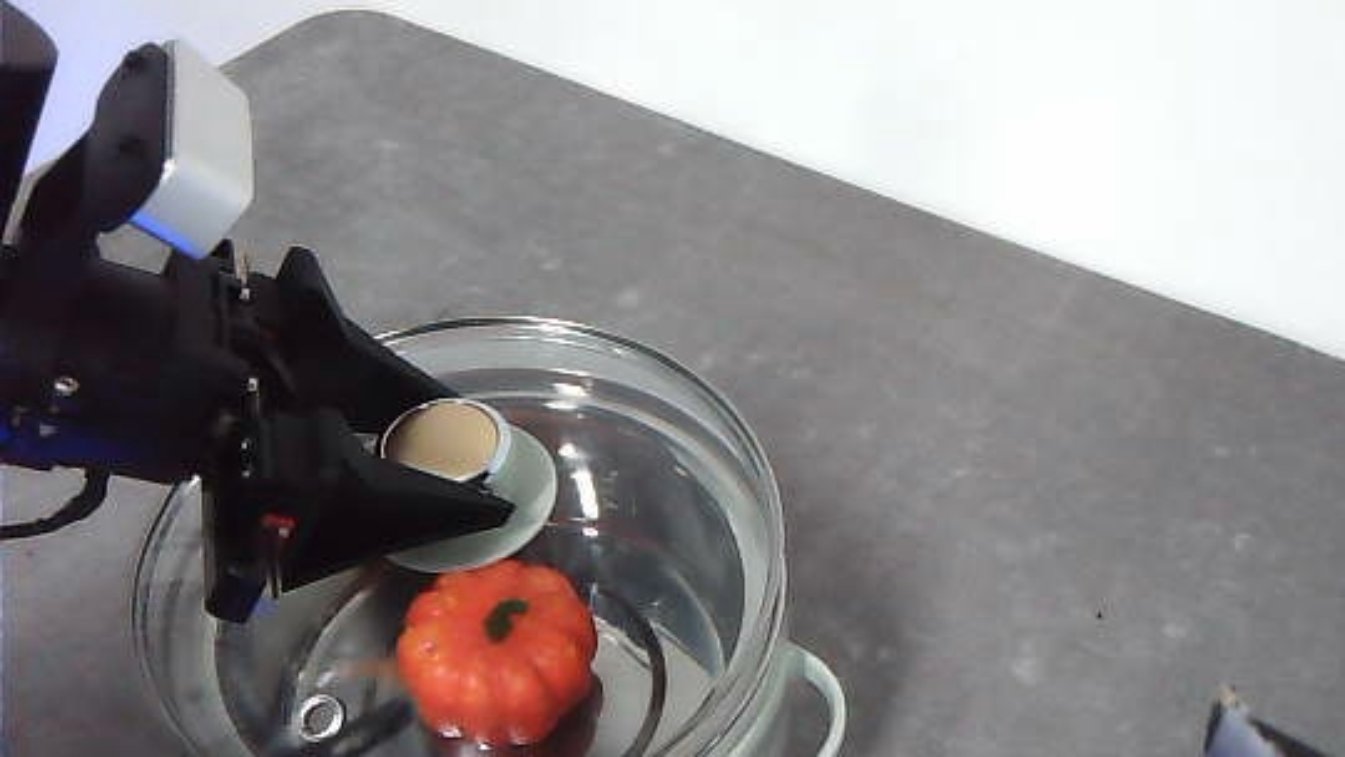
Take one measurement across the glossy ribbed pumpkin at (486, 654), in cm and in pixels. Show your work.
Real size ≈ 7.9 cm
Edge pixels: (397, 654), (594, 654)
Apparent size = 594 − 397 = 197 px
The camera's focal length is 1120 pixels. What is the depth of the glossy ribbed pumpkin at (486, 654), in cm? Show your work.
Depth = focal length × real size / apparent size = 1120 × 7.9 / 197 = 44.9 cm
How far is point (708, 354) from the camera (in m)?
0.728
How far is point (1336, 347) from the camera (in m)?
0.769
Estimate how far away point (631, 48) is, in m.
0.883
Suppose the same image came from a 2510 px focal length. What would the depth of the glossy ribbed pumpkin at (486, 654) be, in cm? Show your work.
Depth = focal length × real size / apparent size = 2510 × 7.9 / 197 = 100.7 cm
